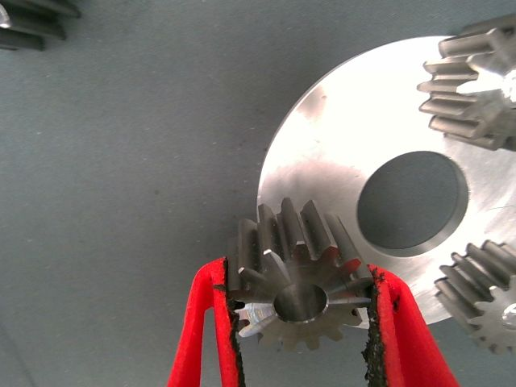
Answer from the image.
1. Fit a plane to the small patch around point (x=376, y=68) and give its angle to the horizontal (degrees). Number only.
5
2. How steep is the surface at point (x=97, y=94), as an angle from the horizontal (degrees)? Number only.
0
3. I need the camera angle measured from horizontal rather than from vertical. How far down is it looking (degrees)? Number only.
70
